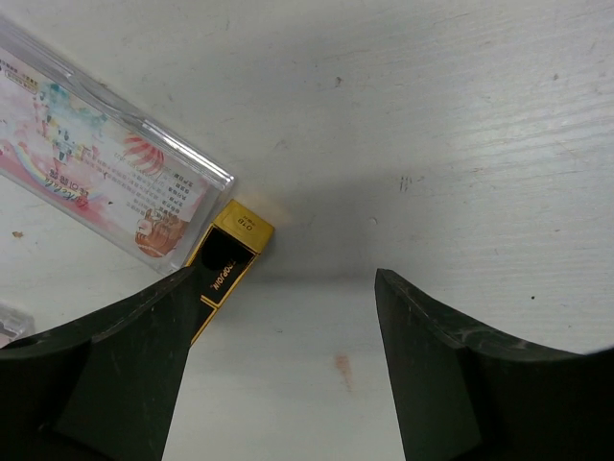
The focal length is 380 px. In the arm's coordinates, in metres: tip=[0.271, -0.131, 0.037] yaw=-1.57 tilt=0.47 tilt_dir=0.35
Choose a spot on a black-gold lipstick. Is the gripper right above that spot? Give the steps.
Black-gold lipstick: at (226, 269)
Going straight down, the gripper lands at: (296, 250)
Offset right in the picture: about -0.025 m
Offset up in the picture: about 0.001 m
Picture right, in the arm's axes = (cos(yaw), sin(yaw)) = (cos(-1.57), sin(-1.57)) = (0.001, -1.000)
Picture up, in the arm's axes = (-sin(yaw), cos(yaw)) = (1.000, 0.001)
Move = offset right * picture right + offset up * picture up = -0.025 * (0.001, -1.000) + 0.001 * (1.000, 0.001) = (0.001, 0.025) m
New position = tip + move = (0.271, -0.131) + (0.001, 0.025) = (0.272, -0.106) m
Distance to move = sqrt(0.001^2 + 0.025^2) = 0.025 m
Lined up (within 0.02 m)? 0.025 >= 0.02, so no
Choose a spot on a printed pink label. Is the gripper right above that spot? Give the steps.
Printed pink label: at (106, 163)
Going straight down, the gripper lands at: (296, 250)
Offset right in the picture: about -0.075 m
Offset up in the picture: about 0.041 m
Picture right, in the arm's axes = (cos(yaw), sin(yaw)) = (cos(-1.57), sin(-1.57)) = (0.001, -1.000)
Picture up, in the arm's axes = (-sin(yaw), cos(yaw)) = (1.000, 0.001)
Move = offset right * picture right + offset up * picture up = -0.075 * (0.001, -1.000) + 0.041 * (1.000, 0.001) = (0.041, 0.075) m
New position = tip + move = (0.271, -0.131) + (0.041, 0.075) = (0.312, -0.056) m
Distance to move = sqrt(0.041^2 + 0.075^2) = 0.085 m
Lined up (within 0.02 m)? 0.085 >= 0.02, so no
